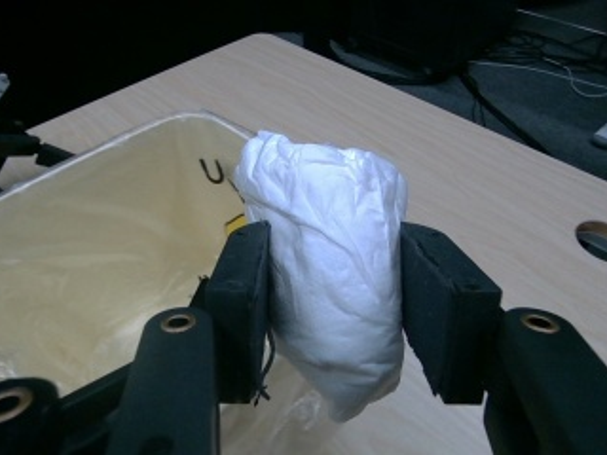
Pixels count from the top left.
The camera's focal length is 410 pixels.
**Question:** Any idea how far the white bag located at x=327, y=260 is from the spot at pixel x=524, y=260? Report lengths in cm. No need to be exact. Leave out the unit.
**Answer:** 32

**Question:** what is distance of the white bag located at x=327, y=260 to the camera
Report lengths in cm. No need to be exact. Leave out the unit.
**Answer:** 9

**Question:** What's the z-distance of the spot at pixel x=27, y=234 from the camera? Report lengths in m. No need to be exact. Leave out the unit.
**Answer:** 0.21

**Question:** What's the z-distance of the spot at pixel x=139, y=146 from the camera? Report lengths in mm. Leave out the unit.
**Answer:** 240

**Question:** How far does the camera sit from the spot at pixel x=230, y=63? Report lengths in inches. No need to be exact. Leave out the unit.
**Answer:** 23

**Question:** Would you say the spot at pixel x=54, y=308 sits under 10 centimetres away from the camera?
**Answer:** No.

